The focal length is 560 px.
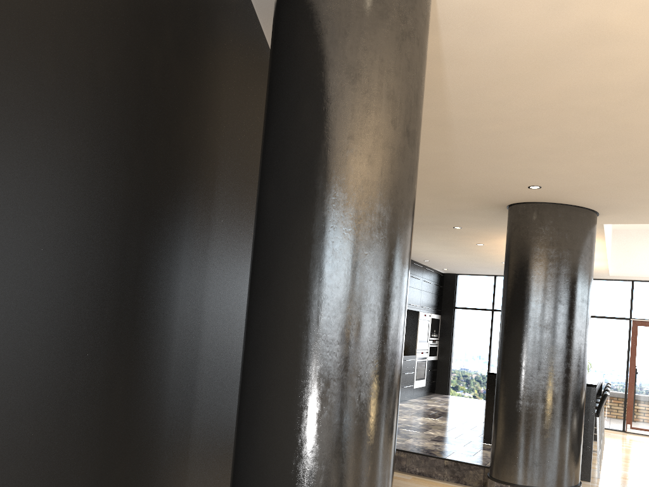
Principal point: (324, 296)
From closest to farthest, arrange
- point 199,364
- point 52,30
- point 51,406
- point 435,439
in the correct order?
point 52,30
point 51,406
point 199,364
point 435,439

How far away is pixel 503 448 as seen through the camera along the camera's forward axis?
5004 mm

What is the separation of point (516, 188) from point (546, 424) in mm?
2076

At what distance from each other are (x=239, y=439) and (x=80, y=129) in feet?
3.56

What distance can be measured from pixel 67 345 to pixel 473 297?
36.1ft

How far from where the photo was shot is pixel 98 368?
122 cm

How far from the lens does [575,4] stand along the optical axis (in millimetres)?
2045

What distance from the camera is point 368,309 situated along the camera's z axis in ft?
5.61

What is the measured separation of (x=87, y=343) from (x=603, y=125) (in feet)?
10.0

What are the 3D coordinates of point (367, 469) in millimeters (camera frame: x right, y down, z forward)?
(131, 528, 1713)

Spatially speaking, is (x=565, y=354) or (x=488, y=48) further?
(x=565, y=354)

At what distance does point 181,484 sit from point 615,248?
32.2ft

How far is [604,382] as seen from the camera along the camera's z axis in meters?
10.3

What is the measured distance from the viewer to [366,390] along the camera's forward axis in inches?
67.2

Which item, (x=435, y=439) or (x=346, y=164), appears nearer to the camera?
(x=346, y=164)

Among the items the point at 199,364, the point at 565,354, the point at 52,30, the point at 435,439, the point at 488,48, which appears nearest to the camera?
the point at 52,30

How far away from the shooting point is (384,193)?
1.74 metres

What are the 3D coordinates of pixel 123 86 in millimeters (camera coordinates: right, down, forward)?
(-441, -462, 1229)

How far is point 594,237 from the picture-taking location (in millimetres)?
5191

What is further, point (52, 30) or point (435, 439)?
point (435, 439)

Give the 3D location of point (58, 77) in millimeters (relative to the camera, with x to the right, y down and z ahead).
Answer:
(-471, -388, 990)

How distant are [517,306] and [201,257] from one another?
3.85 meters

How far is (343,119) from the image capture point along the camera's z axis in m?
1.70
